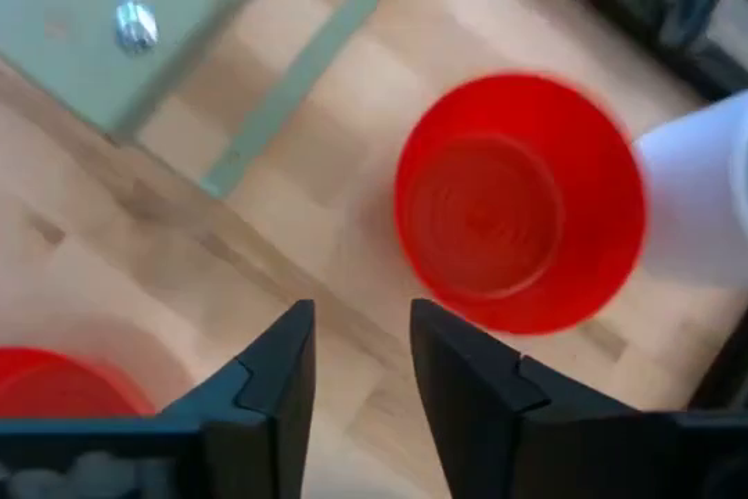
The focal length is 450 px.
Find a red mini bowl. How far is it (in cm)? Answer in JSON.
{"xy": [521, 200], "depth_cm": 24.9}
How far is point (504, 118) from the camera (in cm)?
23.7
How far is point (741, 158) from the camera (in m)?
0.190
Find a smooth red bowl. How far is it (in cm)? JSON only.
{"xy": [29, 383], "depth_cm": 21.6}
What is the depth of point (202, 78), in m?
0.237
